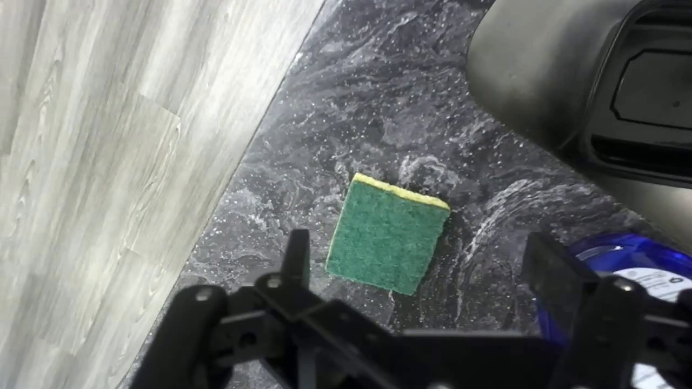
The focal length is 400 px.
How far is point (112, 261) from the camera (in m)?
1.548
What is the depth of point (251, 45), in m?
1.161
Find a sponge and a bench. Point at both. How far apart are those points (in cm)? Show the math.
Sponge: at (386, 237), depth ≈ 28.4 cm
Bench: at (373, 108), depth ≈ 26.4 cm
Difference across the image ≈ 8.9 cm
Depth difference = 28.4 − 26.4 = 2.0 cm
Total distance = √(difference across the image² + depth difference²) = √(8.9² + 2.0²) = 9.1 cm
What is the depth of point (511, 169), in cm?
27.1
